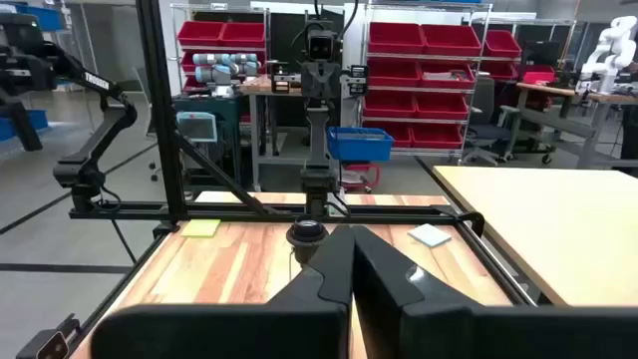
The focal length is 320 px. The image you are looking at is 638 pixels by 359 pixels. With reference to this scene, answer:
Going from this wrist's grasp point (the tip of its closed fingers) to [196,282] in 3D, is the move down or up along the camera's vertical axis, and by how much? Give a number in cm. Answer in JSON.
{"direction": "down", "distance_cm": 17.4}

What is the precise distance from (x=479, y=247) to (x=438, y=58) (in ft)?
9.510

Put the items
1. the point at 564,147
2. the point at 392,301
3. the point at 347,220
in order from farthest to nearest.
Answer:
1. the point at 564,147
2. the point at 347,220
3. the point at 392,301

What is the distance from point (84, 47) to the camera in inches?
167.09

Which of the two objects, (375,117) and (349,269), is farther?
(375,117)

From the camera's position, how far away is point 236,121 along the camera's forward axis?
246.9 centimetres

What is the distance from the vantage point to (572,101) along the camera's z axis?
291.9cm

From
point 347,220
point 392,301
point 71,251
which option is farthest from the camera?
point 71,251

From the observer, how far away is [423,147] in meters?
3.416

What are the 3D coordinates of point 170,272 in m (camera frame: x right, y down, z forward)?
(-0.294, 0.180, 0.631)

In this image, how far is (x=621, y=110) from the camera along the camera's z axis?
9.350 ft

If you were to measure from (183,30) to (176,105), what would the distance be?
69.57 inches

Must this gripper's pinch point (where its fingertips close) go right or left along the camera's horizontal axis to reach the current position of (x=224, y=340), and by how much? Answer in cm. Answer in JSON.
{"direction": "left", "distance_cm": 2.1}

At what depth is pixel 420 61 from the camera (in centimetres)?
321.5

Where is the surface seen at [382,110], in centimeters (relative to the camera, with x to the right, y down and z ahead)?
(63.2, -72.4, 328.3)

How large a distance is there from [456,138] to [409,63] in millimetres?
955

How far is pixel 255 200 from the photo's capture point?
812 millimetres

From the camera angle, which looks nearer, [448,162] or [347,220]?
[347,220]

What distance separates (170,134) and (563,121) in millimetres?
3589

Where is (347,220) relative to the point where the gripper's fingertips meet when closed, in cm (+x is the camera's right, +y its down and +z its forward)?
(5.9, 8.3, 71.8)

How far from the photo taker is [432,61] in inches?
126.51

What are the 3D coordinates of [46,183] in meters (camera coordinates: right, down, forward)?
(-2.442, 0.025, 2.840)

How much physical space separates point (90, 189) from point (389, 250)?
91.3 cm

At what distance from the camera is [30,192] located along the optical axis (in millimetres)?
2667

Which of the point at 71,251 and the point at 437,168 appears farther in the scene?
the point at 71,251

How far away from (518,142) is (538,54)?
1.039m

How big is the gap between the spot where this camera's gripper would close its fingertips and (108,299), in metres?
0.621
